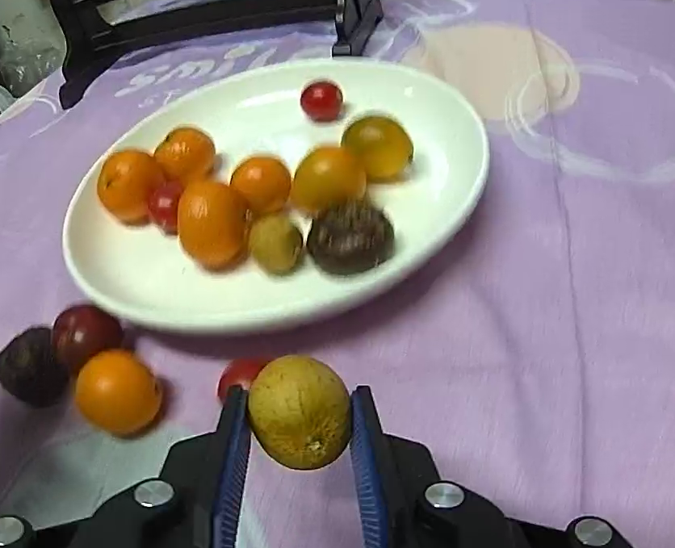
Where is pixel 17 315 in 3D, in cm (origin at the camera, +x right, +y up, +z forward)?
(-20.6, -2.7, 27.3)

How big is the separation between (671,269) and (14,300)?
1.286 feet

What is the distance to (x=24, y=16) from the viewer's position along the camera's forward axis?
1196 mm

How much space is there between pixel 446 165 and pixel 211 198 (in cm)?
13.5

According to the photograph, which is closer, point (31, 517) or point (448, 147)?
point (31, 517)

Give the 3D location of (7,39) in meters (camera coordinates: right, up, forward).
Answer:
(-1.098, 0.804, 1.269)

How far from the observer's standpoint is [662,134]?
27.3 centimetres

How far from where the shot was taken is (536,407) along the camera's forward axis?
186mm

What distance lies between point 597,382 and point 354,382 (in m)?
0.105

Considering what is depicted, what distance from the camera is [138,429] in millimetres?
208

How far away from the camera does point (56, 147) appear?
41.4 centimetres

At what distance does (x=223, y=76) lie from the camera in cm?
43.4

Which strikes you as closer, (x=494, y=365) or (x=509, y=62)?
(x=494, y=365)

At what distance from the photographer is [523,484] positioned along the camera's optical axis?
0.543 ft

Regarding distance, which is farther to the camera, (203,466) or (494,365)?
(494,365)

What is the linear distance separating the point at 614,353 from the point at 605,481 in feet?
0.193

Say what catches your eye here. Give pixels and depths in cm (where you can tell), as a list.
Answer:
- dark red fruit [87,334]: 21.2 cm
- yellow-green fruit [301,411]: 10.5 cm
- cherry tomato [238,375]
- brown fruit [30,367]: 21.9 cm

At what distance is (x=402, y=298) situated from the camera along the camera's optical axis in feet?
0.776
